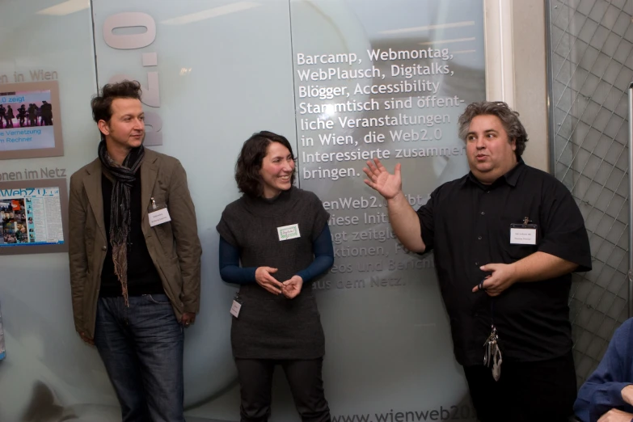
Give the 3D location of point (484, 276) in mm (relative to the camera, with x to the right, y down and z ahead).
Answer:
(738, 285, 2227)

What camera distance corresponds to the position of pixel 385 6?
2.89 m

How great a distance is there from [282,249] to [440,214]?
77cm

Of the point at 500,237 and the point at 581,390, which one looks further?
the point at 500,237

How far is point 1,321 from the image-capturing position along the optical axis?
297 cm

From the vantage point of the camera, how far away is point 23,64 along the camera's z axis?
291 cm

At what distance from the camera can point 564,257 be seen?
2127 millimetres

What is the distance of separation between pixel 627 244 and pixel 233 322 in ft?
7.40

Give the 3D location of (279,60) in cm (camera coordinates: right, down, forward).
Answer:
(-21, -86, 289)

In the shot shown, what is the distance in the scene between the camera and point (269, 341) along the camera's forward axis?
2.41 metres

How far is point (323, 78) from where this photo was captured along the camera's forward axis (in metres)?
2.91

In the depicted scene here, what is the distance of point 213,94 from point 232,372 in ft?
5.33

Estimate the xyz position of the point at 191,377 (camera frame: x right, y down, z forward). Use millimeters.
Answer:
(-740, 981, 2998)

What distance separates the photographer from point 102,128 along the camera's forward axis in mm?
2578

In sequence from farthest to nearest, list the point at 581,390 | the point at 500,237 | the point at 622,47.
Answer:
the point at 622,47, the point at 500,237, the point at 581,390

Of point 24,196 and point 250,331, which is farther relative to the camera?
point 24,196

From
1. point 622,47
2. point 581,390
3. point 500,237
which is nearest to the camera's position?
point 581,390

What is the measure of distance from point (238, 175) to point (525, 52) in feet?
5.68

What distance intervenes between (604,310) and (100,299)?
108 inches

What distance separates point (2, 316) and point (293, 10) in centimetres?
247

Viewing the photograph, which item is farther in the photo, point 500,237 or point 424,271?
point 424,271

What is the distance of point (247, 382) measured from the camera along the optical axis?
244 centimetres

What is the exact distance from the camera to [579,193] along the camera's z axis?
2.87 meters
